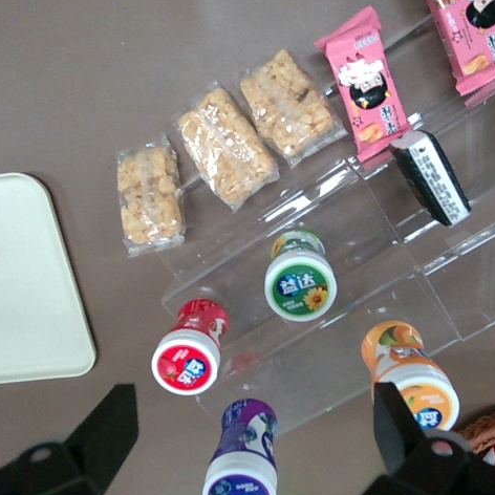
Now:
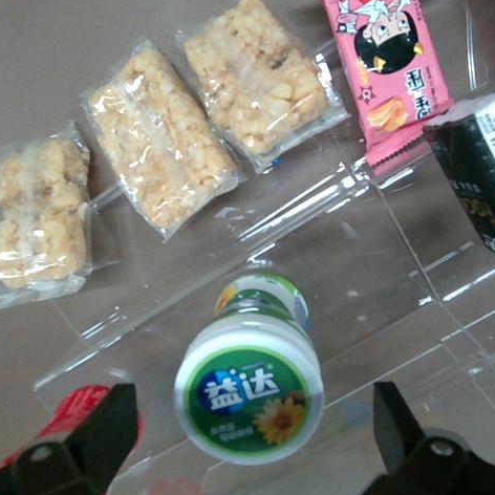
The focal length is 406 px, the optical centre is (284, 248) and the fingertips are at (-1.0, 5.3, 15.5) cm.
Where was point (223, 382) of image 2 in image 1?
[289, 280]
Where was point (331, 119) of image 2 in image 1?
[336, 134]
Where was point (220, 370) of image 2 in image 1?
[287, 275]
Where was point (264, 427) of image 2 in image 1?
[308, 302]
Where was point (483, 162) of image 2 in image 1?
[414, 170]
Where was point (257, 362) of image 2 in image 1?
[305, 270]
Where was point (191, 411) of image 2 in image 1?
[273, 295]
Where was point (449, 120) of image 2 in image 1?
[399, 146]
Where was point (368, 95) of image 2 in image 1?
[358, 122]
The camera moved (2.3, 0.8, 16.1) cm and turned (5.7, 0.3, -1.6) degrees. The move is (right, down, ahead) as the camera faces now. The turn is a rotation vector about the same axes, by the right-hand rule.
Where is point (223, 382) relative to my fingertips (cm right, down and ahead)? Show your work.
In image 1: (289, 280)
Lens distortion: small
With the camera's turn undone = (289, 280) rotated by (-5.7, -0.3, 1.6) degrees = (285, 321)
Disparity in x = 285 - 223 = 62 px
Pixels from centre = 285 - 284 = 1 px
Depth = (focal length * move right - pixels from centre * move ahead) / disparity = (406 * 2.3 - 1 * 16.1) / 62 = (933.8 - 16.1) / 62 = 917.7 / 62 = 14.8 cm
Right of the camera = (x - centre x) * depth / focal length = (223 - 284) * 14.8 / 406 = -2.2 cm
Down from the camera = (y - centre y) * depth / focal length = (382 - 248) * 14.8 / 406 = 4.9 cm
Offset = (right, down, depth) - fingertips = (-2.2, 4.9, 14.8) - (-1.0, 5.3, 15.5) = (-1.2, -0.4, -0.7) cm
Between the fingers? yes
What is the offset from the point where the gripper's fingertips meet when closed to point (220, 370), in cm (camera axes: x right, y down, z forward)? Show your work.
In image 1: (287, 275)
Lens distortion: small
With the camera's turn undone = (287, 275) rotated by (-5.7, -0.3, 1.6) degrees = (284, 316)
Disparity in x = 284 - 220 = 64 px
Pixels from centre = 284 - 284 = 0 px
Depth = (focal length * move right - pixels from centre * move ahead) / disparity = (406 * 2.3 - 0 * 16.1) / 64 = (933.8 - 0) / 64 = 933.8 / 64 = 14.6 cm
Right of the camera = (x - centre x) * depth / focal length = (220 - 284) * 14.6 / 406 = -2.3 cm
Down from the camera = (y - centre y) * depth / focal length = (370 - 248) * 14.6 / 406 = 4.4 cm
Offset = (right, down, depth) - fingertips = (-2.3, 4.4, 14.6) - (-1.0, 5.3, 15.5) = (-1.3, -0.9, -0.9) cm
Between the fingers? maybe
